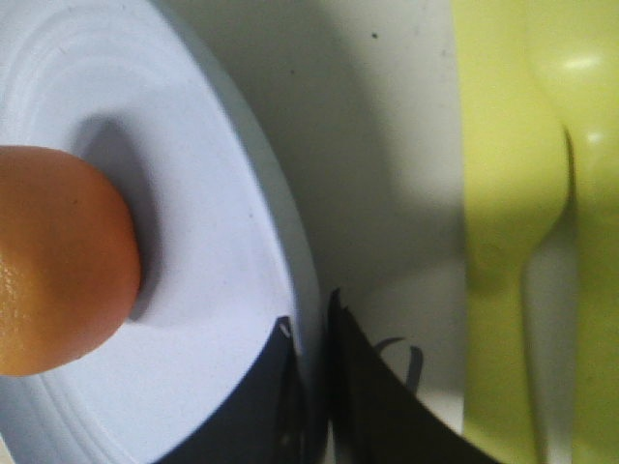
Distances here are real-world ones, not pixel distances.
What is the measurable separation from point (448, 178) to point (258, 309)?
2.50 inches

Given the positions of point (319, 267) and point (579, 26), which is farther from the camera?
point (319, 267)

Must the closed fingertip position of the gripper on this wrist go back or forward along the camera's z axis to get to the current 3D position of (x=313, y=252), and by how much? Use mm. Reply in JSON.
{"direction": "forward", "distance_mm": 29}

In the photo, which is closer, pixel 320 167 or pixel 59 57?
pixel 320 167

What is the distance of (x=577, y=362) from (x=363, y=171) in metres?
0.068

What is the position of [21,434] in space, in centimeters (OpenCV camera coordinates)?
(-13.1, 9.8, 22.0)

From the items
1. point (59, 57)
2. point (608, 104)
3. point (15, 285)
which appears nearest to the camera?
point (608, 104)

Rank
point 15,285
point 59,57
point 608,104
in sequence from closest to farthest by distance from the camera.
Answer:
point 608,104 → point 15,285 → point 59,57

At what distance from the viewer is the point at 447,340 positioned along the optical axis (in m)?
0.122

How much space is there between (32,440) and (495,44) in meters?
0.245

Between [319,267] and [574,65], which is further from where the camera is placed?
[319,267]

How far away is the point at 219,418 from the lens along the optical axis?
7.3cm

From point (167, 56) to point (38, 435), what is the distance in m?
0.187

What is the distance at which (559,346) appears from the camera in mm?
104

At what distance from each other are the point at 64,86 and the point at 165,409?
12.0 centimetres

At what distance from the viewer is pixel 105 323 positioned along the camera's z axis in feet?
0.492

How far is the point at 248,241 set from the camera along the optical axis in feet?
0.442

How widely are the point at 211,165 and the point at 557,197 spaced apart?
0.089 meters

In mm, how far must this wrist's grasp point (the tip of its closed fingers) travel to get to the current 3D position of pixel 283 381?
35

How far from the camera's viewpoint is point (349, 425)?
6.9 cm

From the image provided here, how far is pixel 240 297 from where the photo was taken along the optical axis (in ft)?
0.462

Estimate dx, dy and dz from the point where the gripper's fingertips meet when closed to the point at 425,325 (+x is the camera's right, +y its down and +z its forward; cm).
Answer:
(2.8, -0.4, 0.9)

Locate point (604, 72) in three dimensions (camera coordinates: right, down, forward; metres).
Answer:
(0.056, -0.028, 0.091)

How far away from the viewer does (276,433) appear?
68mm

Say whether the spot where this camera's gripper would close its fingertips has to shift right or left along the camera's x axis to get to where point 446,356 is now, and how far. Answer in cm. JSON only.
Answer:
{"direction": "right", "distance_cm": 3.3}

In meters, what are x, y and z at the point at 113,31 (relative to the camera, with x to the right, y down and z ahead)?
(-0.059, -0.058, 0.146)

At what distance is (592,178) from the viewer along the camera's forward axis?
0.095 meters
